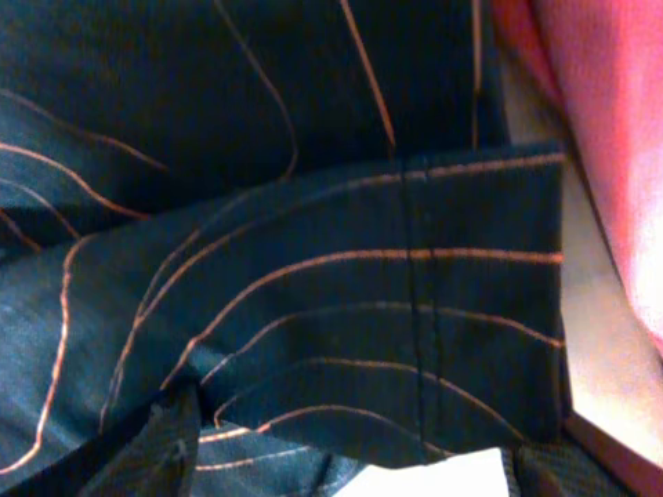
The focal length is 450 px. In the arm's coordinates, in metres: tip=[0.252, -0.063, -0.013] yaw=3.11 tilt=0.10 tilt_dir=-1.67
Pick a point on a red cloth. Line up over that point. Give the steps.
Red cloth: pixel (660, 71)
Spot straight below the gripper: (341, 410)
Error right in the picture ≈ 0.044 m
Error up in the picture ≈ 0.067 m
Picture right, in the arm's axes = (cos(yaw), sin(yaw)) = (cos(3.11), sin(3.11)) = (-1.000, 0.032)
Picture up, in the arm's axes = (-sin(yaw), cos(yaw)) = (-0.032, -1.000)
Move = error right * picture right + error up * picture up = 0.044 * (-1.000, 0.032) + 0.067 * (-0.032, -1.000) = (-0.046, -0.066) m
Goal = tip + move = (0.252, -0.063) + (-0.046, -0.066) = (0.206, -0.129) m
Distance to move = sqrt((-0.046)^2 + (-0.066)^2) = 0.080 m
Lined up to begin with (within 0.02 m)? 0.080 >= 0.02, so no
